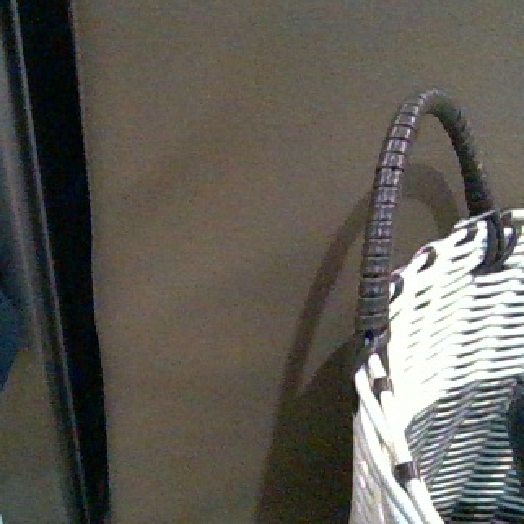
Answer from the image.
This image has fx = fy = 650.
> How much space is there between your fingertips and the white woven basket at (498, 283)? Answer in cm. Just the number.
31
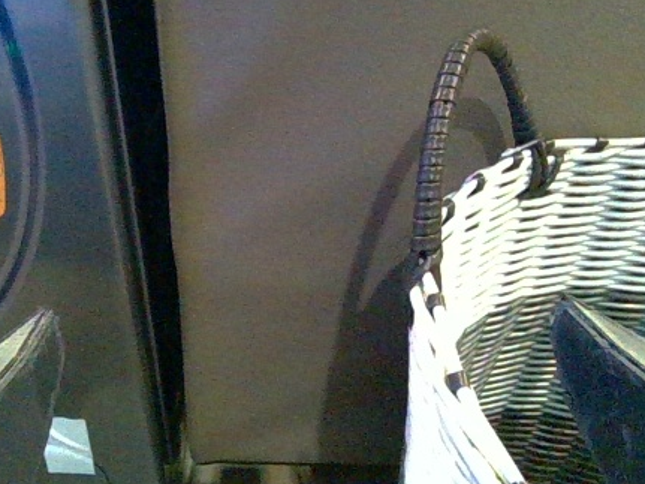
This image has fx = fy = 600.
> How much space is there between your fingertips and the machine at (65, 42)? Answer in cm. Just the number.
26
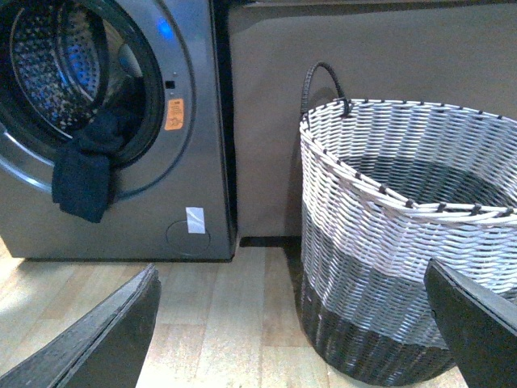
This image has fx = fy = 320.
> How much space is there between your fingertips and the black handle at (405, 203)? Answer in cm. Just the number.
30
